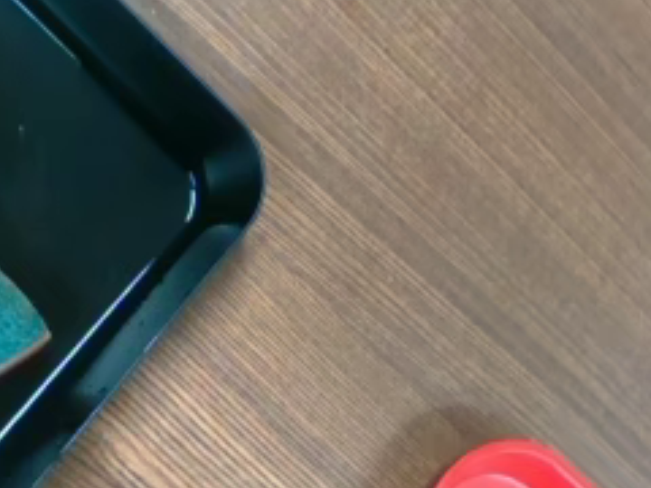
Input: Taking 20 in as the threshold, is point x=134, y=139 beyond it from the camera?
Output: no
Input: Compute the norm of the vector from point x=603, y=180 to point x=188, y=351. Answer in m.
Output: approx. 0.223 m
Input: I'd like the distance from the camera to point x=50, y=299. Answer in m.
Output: approx. 0.289 m
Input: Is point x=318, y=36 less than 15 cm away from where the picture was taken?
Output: no
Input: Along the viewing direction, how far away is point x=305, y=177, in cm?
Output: approx. 34.6 cm
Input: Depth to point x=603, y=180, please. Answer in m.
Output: approx. 0.425 m
